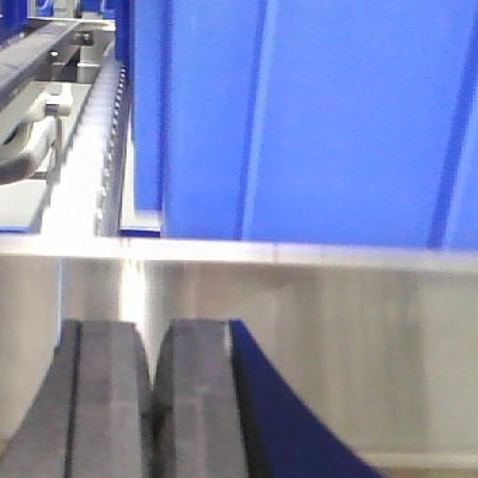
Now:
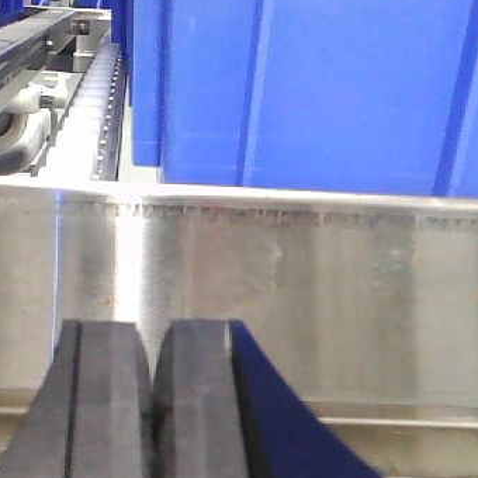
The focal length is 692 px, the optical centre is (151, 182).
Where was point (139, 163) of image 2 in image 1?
[141, 207]
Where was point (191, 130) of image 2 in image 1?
[194, 174]
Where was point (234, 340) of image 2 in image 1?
on the gripper
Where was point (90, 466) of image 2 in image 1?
on the gripper
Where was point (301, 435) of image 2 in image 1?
on the gripper
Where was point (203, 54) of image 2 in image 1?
[202, 101]
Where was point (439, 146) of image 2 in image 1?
[438, 182]
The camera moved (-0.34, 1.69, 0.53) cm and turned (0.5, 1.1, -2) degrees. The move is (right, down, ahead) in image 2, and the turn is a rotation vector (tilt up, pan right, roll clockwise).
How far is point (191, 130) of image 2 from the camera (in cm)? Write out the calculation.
Match in image 1: (194, 174)
Lens distortion: small
Without the rotation = (194, 174) rotated by (-0.5, -1.1, 2) degrees = (181, 181)
Disparity in y = 181 - 130 = 51 px
Pixels from centre = 181 - 182 = -1 px
Depth = (focal length * move down - pixels from centre * move ahead) / disparity = (692 * 1.69 - (-1) * 0.53) / 51 = (1169.48 - (-0.53)) / 51 = 1170.01 / 51 = 22.9 cm
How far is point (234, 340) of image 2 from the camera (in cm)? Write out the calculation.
Match in image 1: it moves with the camera, so can't triangulate
Estimated depth: about 10.5 cm
